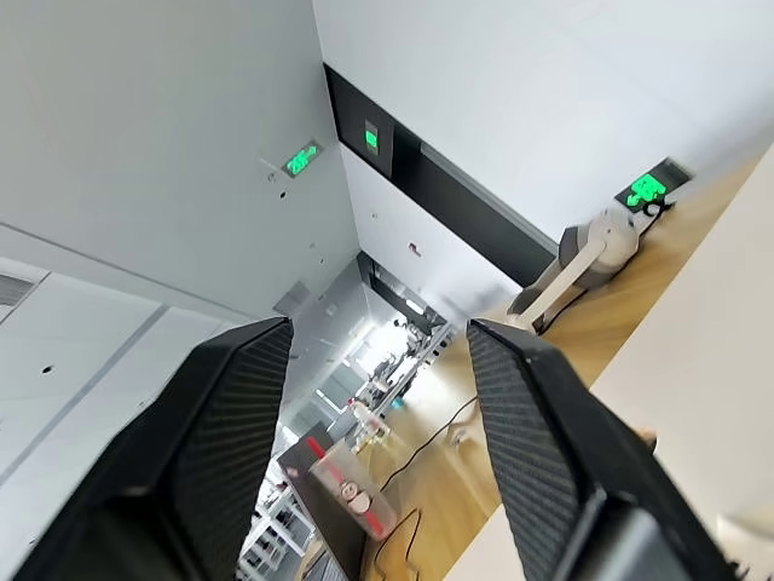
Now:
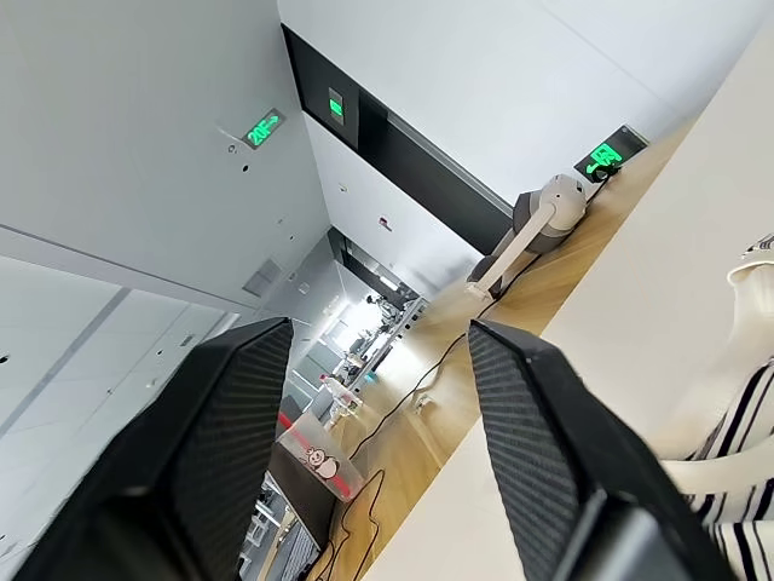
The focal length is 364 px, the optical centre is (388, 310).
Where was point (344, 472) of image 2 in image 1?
[376, 508]
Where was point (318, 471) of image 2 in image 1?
[351, 505]
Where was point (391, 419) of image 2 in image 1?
[424, 453]
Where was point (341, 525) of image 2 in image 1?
[374, 566]
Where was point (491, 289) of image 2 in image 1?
[534, 323]
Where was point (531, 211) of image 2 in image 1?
[579, 245]
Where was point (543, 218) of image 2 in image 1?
[593, 253]
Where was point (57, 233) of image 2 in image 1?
[106, 252]
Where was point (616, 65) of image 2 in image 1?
[659, 100]
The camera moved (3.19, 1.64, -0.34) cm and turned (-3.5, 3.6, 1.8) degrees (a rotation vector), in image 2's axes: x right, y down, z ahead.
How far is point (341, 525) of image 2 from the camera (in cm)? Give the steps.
Same point in image 1: (374, 566)
Lens distortion: small
Corrected for the turn = (374, 566) rotated by (3.5, -3.6, -1.8) degrees = (359, 536)
Disparity in x = 359 - 341 = 18 px
Pixels from centre = 359 - 388 = -29 px
Depth = (focal length · move right - pixels from centre · move ahead) / disparity = (364 · 3.19 - (-29) · (-0.34)) / 18 = (1161.16 - 9.86) / 18 = 1151.3 / 18 = 64.0 cm
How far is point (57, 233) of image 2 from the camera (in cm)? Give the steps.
Same point in image 1: (106, 252)
Lens distortion: small
Corrected for the turn = (106, 252) rotated by (3.5, -3.6, -1.8) degrees = (62, 235)
Disparity in x = 62 - 57 = 5 px, too small to triangulate
Depth ≈ 157.0 cm
